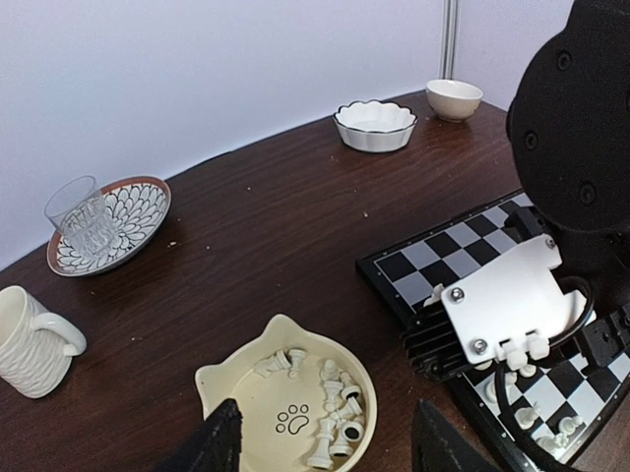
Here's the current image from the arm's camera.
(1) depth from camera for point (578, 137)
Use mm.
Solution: Roughly 68 mm.
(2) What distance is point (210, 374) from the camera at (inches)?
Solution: It's about 8.7 in away.
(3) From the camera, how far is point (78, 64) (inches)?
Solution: It's 13.8 in away.
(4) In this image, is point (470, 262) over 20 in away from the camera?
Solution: No
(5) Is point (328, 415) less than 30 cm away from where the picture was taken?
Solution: Yes
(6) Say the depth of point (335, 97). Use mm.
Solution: 660 mm or so.
